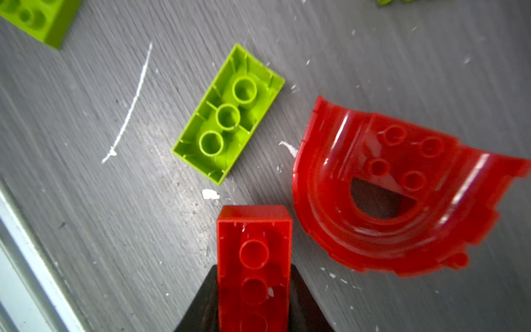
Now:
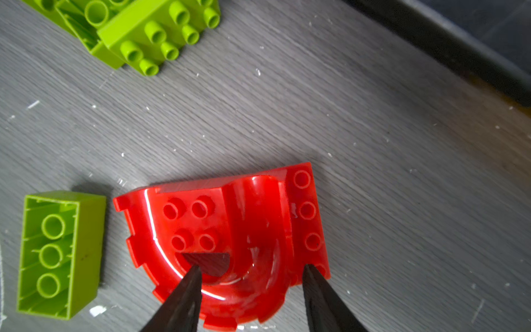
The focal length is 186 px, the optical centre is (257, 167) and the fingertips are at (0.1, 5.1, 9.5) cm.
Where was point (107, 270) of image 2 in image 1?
[238, 163]
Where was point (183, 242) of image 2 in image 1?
[386, 169]
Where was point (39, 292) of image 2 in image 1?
[199, 146]
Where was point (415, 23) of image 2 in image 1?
out of view
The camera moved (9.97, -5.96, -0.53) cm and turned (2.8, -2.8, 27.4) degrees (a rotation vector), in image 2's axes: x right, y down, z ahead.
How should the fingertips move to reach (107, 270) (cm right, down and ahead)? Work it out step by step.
Same point in image 1: (238, 163)
Lens distortion: small
With the camera's turn undone = (238, 163) rotated by (-2.8, 2.8, -27.4) degrees = (249, 179)
Parallax in x = 249 - 107 = 142 px
Pixels from centre = 249 - 257 = -8 px
Depth = (focal length · move right - pixels from centre · move ahead) / parallax = (186 · 9.97 - (-8) · (-0.53)) / 142 = (1854.42 - 4.24) / 142 = 1850.18 / 142 = 13.0 cm
Right of the camera ≈ -10.5 cm
Down from the camera ≈ 6.8 cm
Offset = (right, down, depth) - fingertips = (-10.5, 6.8, 13.0) - (0.1, 5.1, 9.5) = (-10.6, 1.7, 3.5) cm
If I closed now, would that point be between the fingertips? no
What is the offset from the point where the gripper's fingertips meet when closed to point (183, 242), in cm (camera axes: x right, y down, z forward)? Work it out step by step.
Same point in image 1: (386, 169)
Lens distortion: small
With the camera's turn undone = (386, 169) rotated by (-2.8, 2.8, -27.4) degrees = (387, 114)
Parallax in x = 387 - 183 = 204 px
Pixels from centre = 387 - 257 = 130 px
Depth = (focal length · move right - pixels from centre · move ahead) / parallax = (186 · 9.97 - 130 · (-0.53)) / 204 = (1854.42 - (-68.9)) / 204 = 1923.32 / 204 = 9.4 cm
Right of the camera ≈ -3.7 cm
Down from the camera ≈ 3.6 cm
Offset = (right, down, depth) - fingertips = (-3.7, 3.6, 9.4) - (0.1, 5.1, 9.5) = (-3.8, -1.5, -0.1) cm
If I closed now, would that point be between the fingertips? maybe
